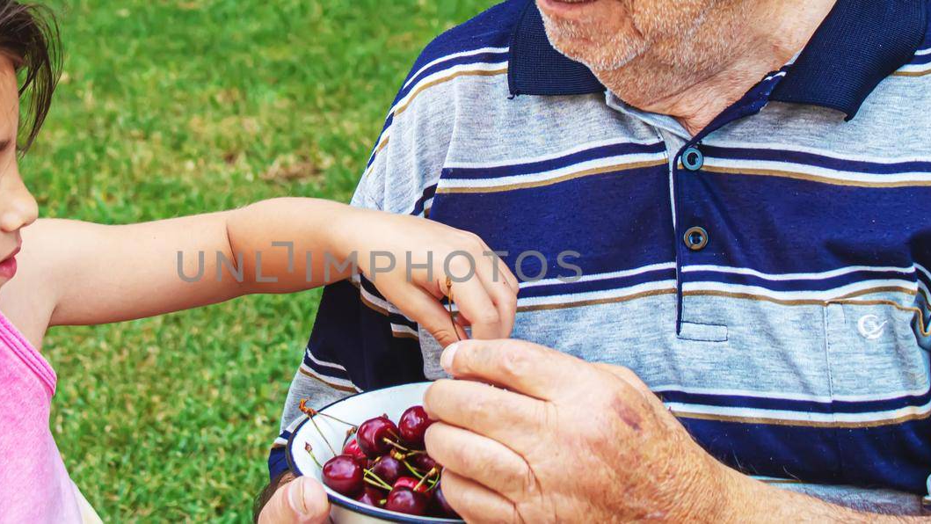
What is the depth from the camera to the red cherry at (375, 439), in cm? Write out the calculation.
Edges: (359, 446), (396, 426)
True size parallel to the image plane ≈ 2.1 cm
Size in pixels = √((396 - 359)² + (446 - 426)²) = 42 px
Focal length ≈ 2030 px
Distance from the camera = focal length × true size / size in pixels = 2030 × 2.1 / 42 = 101.5 cm
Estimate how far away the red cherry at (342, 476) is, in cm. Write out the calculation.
Edges: (345, 454), (345, 496)
True size parallel to the image plane ≈ 2.0 cm
Size in pixels = 496 - 454 = 42 px
Distance from the camera = focal length × true size / size in pixels = 2030 × 2.0 / 42 = 96.7 cm
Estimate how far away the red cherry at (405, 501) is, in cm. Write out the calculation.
Edges: (386, 498), (427, 508)
True size parallel to the image plane ≈ 2.0 cm
Size in pixels = √((427 - 386)² + (508 - 498)²) = 42 px
Distance from the camera = focal length × true size / size in pixels = 2030 × 2.0 / 42 = 96.7 cm
